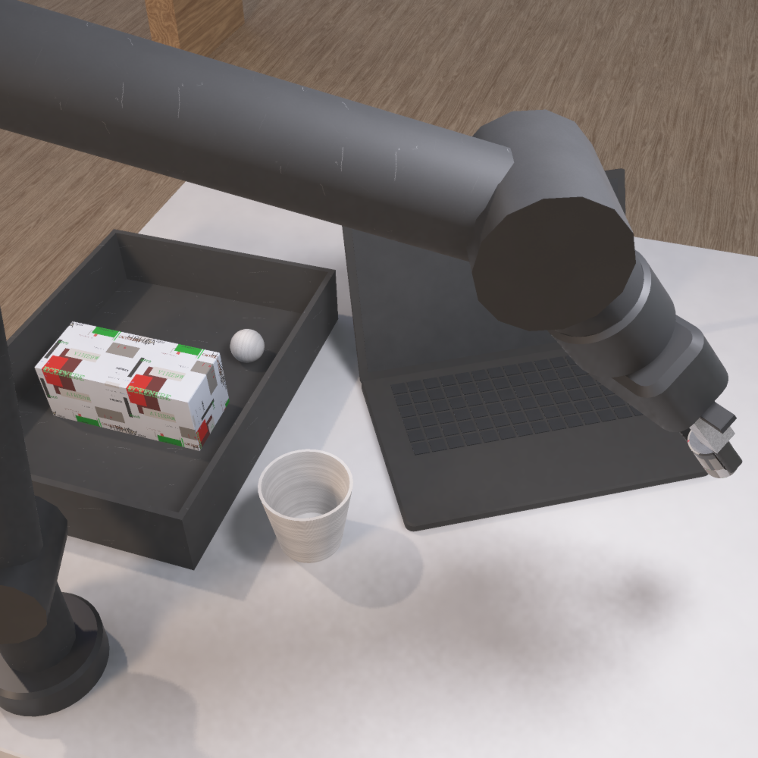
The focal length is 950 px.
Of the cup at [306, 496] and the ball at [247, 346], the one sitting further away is the ball.
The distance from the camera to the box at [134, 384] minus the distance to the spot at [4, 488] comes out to 336 millimeters.
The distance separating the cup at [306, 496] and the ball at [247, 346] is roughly 233 millimeters.
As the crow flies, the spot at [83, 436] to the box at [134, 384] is 103 millimeters.
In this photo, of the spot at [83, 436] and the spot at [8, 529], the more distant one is the spot at [83, 436].
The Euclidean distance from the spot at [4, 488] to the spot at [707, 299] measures 888 millimeters.
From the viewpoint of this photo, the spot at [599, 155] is 2865 millimeters away.
